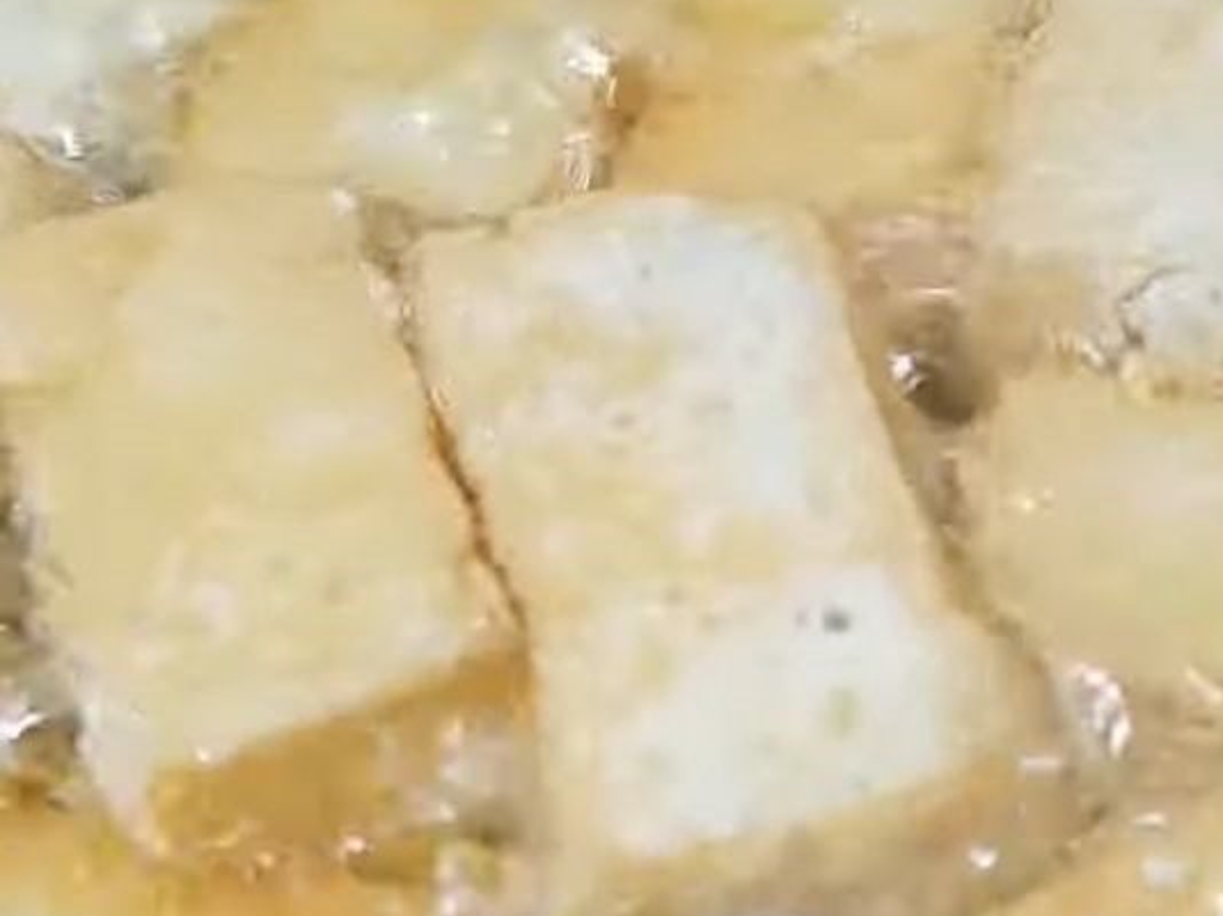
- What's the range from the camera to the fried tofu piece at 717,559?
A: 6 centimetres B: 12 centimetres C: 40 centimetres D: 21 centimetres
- C
